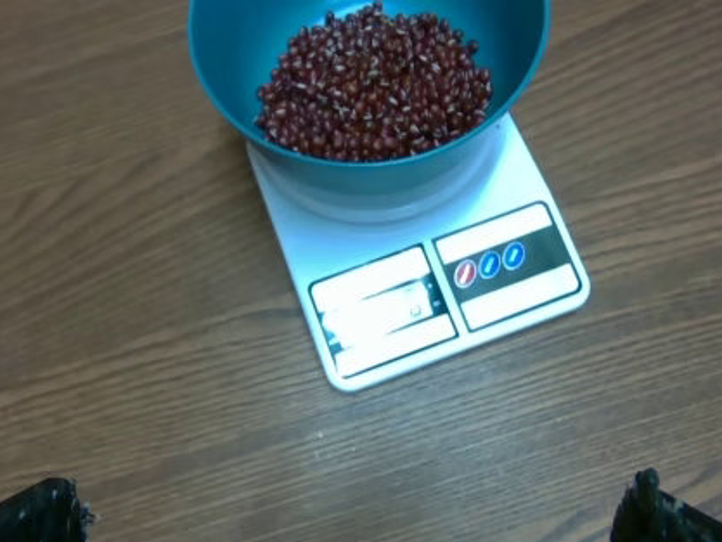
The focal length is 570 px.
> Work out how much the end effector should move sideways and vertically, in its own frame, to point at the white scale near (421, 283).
4 cm right; 5 cm down.
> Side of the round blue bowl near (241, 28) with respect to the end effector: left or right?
Left.
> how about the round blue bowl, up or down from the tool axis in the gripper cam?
Up.
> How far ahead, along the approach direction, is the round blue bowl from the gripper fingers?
26 cm.
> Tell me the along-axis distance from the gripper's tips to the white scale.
21 cm.
